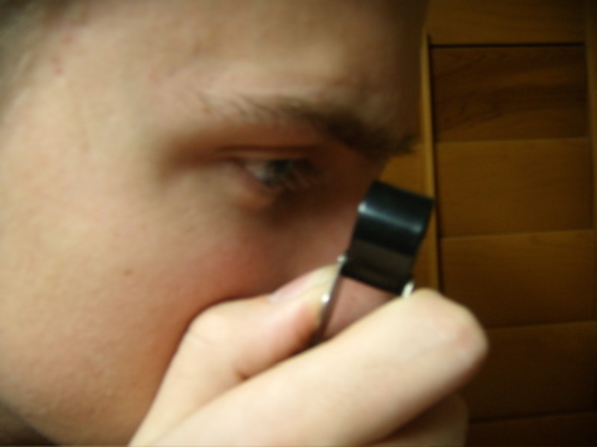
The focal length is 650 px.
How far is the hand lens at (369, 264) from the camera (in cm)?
15.8
